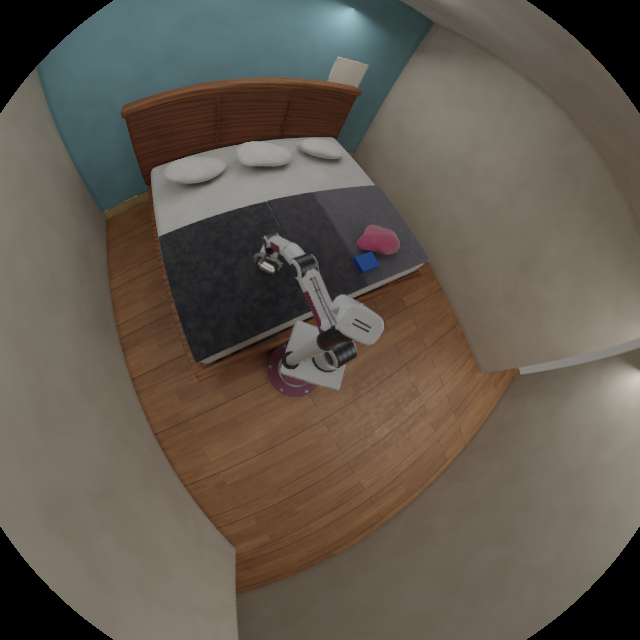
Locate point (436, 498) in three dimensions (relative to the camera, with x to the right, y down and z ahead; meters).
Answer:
(1.262, 1.933, 1.725)

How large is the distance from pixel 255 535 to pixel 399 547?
136.0 cm

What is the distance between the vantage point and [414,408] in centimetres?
219.7

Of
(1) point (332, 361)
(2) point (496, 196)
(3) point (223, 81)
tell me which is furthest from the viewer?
(2) point (496, 196)

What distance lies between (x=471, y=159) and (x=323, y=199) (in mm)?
1702

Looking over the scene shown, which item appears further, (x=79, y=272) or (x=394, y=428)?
(x=394, y=428)

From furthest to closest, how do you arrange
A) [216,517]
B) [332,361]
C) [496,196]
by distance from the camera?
1. [496,196]
2. [216,517]
3. [332,361]

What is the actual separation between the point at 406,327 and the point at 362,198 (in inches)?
56.46

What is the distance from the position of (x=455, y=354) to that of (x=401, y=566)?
8.172ft

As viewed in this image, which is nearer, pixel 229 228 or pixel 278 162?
pixel 229 228

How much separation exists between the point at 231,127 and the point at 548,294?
11.489 ft

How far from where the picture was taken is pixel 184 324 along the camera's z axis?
1197 millimetres

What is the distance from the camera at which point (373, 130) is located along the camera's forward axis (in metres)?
2.422

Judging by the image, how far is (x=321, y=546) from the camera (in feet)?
4.954

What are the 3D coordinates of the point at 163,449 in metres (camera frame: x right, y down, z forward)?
(-1.337, 1.106, 1.419)

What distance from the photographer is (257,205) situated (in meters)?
1.551

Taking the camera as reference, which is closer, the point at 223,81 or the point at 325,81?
the point at 223,81

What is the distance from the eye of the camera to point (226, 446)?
160.6 cm

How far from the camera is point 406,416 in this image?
7.041ft

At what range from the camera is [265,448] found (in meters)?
1.697

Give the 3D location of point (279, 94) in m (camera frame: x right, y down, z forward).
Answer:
(-0.371, -2.067, 1.353)

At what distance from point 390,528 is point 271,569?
1320mm

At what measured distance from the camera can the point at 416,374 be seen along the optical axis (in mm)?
2309
